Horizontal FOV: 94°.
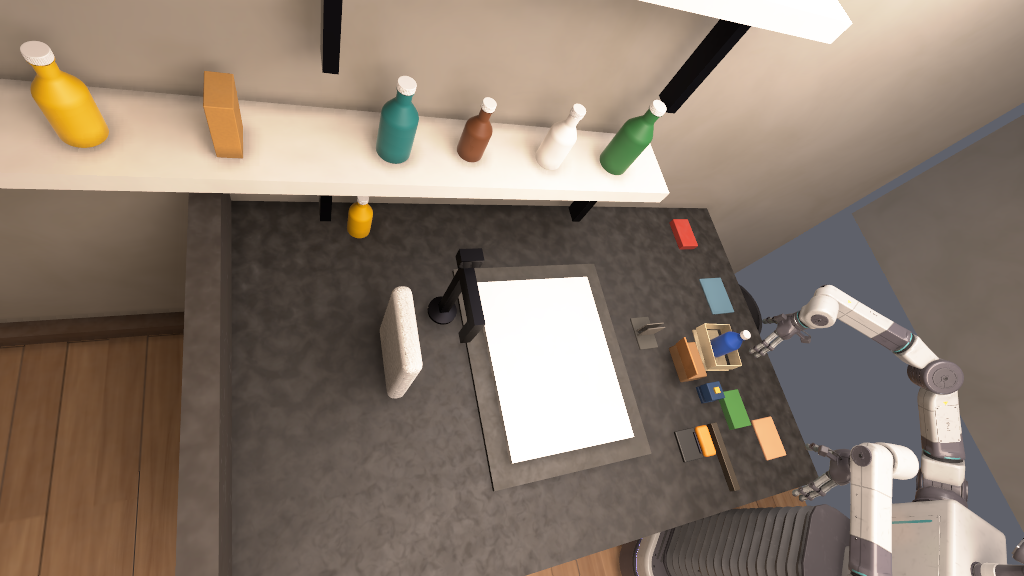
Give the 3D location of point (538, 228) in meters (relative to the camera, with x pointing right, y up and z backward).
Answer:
(0.098, 0.220, -1.780)

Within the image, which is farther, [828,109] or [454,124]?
[828,109]

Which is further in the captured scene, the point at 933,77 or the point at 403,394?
the point at 933,77

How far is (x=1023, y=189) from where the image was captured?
325.5cm

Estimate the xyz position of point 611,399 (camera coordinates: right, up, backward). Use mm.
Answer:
(319, -358, -1548)

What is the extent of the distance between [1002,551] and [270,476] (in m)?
1.925

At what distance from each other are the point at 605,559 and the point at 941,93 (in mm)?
2316

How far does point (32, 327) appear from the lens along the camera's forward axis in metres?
1.810

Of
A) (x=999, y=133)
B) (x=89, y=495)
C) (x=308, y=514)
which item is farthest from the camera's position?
(x=999, y=133)

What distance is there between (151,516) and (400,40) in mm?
1897

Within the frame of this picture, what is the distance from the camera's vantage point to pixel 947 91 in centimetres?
169.8

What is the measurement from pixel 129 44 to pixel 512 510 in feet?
4.508

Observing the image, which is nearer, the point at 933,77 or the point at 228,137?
the point at 228,137

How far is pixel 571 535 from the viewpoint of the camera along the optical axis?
1.362 meters

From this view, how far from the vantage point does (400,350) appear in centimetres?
111.6

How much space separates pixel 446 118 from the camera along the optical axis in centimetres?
129.7

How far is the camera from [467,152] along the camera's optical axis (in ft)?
4.027

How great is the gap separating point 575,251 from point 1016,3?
1.425m

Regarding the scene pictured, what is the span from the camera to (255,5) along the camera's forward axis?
91.3cm

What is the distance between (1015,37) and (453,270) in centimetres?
189.7

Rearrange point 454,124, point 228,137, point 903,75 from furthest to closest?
point 903,75
point 454,124
point 228,137

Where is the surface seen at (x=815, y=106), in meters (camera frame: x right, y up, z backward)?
(1.014, 0.607, -1.612)

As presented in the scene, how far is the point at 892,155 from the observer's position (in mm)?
2071
